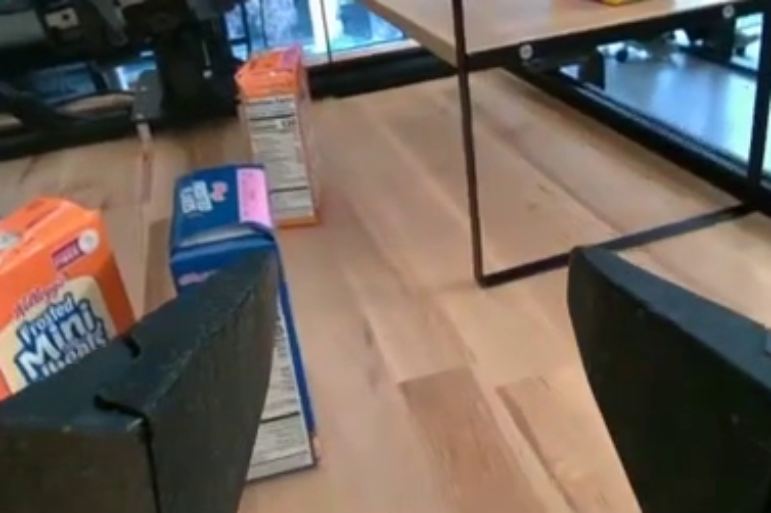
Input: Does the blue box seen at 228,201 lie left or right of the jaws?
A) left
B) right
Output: A)
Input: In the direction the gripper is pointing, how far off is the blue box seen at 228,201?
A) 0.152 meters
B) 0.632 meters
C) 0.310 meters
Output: A)
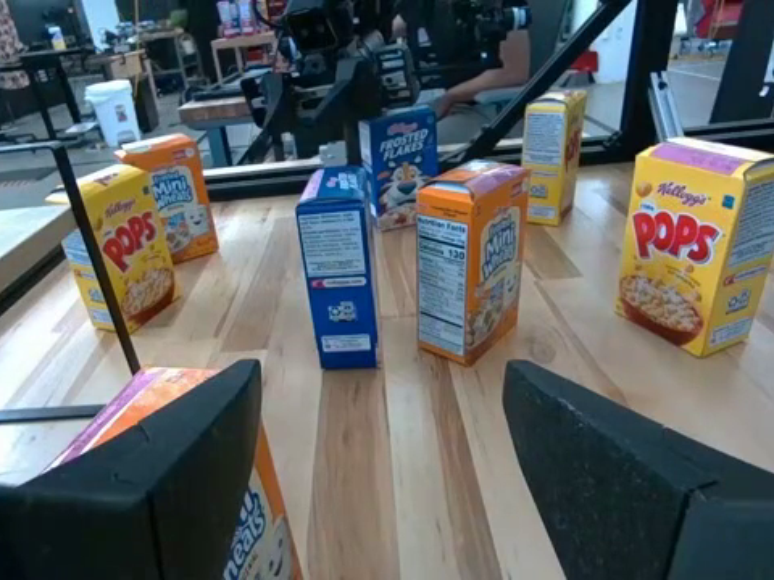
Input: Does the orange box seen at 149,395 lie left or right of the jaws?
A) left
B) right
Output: A)
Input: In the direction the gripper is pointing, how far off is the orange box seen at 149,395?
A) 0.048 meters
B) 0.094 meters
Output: A)
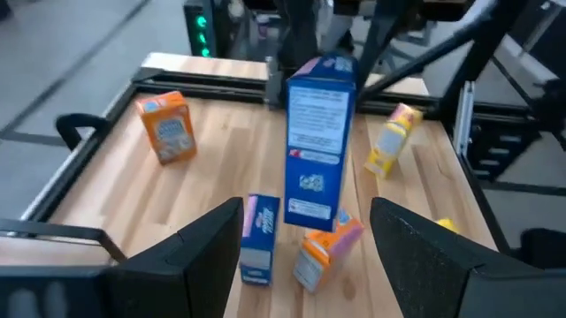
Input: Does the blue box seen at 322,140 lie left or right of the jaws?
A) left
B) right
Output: B)
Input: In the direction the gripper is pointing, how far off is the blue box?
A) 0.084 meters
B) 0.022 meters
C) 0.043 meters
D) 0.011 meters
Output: A)
